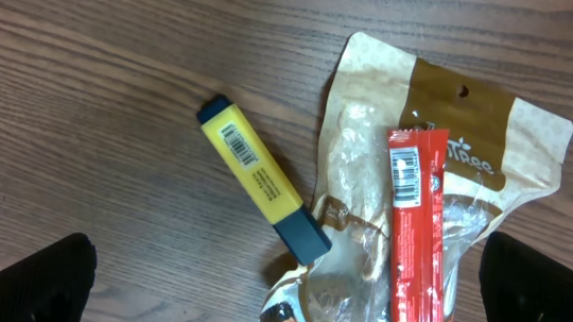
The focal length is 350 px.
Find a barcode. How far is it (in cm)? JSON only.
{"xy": [406, 173], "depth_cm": 18.7}
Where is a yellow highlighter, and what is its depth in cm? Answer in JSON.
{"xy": [227, 129], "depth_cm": 20.6}
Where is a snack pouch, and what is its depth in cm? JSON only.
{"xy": [395, 91], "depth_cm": 20.5}
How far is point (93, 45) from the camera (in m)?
0.210
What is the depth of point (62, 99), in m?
0.216
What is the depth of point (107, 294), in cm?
24.3
